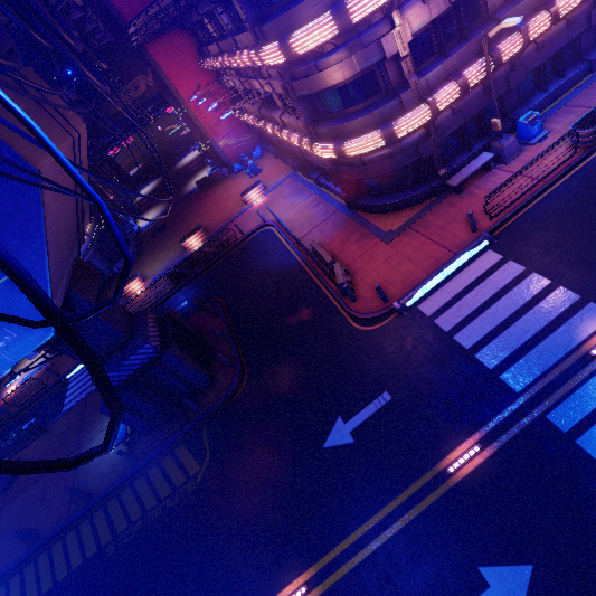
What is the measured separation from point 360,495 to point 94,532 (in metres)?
12.1

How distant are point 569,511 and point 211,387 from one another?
13.9m

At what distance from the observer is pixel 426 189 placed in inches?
682

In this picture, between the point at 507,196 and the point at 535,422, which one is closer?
the point at 535,422

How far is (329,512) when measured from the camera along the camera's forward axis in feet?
37.2

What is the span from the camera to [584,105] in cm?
1598

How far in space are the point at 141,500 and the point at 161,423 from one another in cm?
317

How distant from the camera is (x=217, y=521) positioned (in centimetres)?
1324

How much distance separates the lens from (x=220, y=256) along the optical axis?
26.0 m

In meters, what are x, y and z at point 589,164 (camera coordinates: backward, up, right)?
(-13.97, 5.57, 12.19)

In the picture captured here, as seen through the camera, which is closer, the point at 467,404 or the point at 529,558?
the point at 529,558

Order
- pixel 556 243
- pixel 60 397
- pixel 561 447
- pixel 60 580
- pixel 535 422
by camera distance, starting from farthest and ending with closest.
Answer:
pixel 60 397 > pixel 60 580 > pixel 556 243 > pixel 535 422 > pixel 561 447

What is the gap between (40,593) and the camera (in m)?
15.6

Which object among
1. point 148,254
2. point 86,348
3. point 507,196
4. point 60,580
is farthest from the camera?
point 148,254

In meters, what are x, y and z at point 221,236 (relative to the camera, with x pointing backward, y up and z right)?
(-26.13, 4.54, -5.47)

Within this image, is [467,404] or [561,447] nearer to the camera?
[561,447]

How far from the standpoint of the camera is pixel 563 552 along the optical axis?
805 cm

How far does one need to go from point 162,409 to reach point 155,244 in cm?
2129

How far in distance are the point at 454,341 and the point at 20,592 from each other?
2031 centimetres

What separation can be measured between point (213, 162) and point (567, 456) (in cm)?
4041

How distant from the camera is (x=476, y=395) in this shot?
11027 millimetres

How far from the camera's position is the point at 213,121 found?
33.6 metres

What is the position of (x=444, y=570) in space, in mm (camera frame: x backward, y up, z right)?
(-9025, -6677, 3626)
